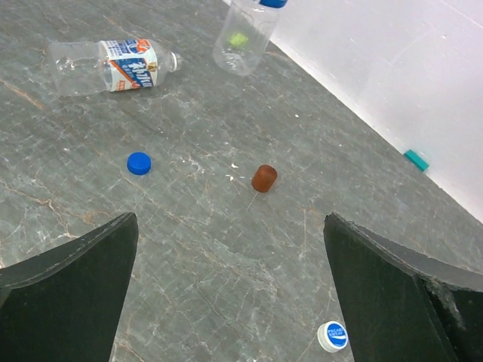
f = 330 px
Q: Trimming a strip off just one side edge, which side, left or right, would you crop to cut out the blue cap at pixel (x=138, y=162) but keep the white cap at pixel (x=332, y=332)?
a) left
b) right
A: a
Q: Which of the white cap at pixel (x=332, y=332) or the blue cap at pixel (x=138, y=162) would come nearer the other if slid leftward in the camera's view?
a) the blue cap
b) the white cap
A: b
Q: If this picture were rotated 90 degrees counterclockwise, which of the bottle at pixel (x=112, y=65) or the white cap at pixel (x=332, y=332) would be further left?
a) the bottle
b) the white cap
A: a
